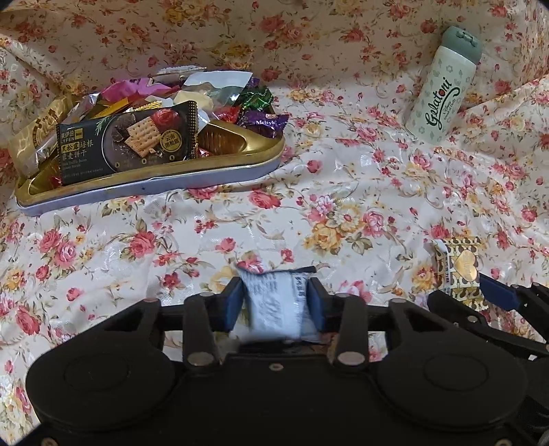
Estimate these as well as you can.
Query: Could you estimate how far point (211, 255) is from the camera?
Result: 0.180 metres
Query: depth of point (95, 139)
Result: 0.170 metres
Query: Can you tell me whether point (98, 247) or point (450, 97) is closer to the camera?
Result: Point (98, 247)
Query: Report the depth value at point (93, 206).
Result: 0.184 metres
Query: Estimate how far from the lens point (270, 10) is.
Result: 0.225 metres
Query: Checking: how far is point (269, 71) from my camera right now?
Result: 0.324 metres
